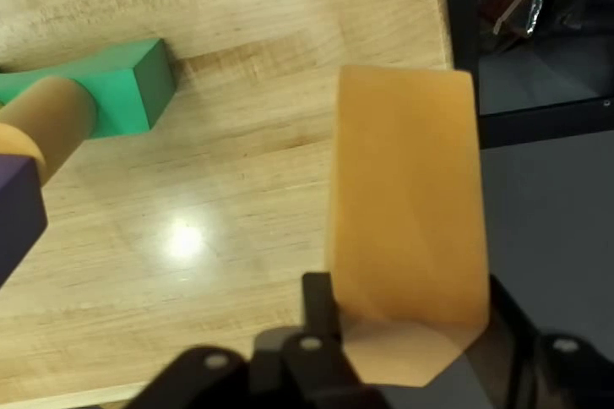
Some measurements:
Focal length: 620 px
Input: Width of the block greater than 6 cm?
Output: no
Input: From end to end, how long is the block?
Output: In the real world, the longest dimension of the block is about 9.3 cm.
